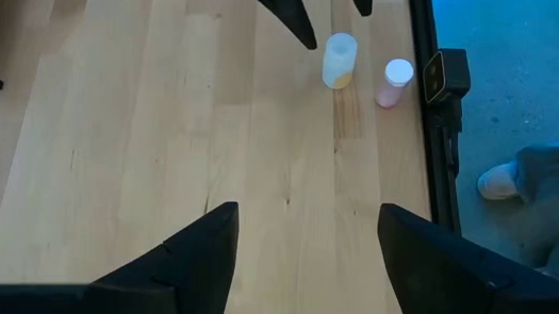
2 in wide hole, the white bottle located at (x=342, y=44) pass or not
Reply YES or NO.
YES.
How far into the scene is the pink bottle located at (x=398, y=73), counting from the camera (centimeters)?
33.0
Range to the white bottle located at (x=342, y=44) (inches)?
13.6
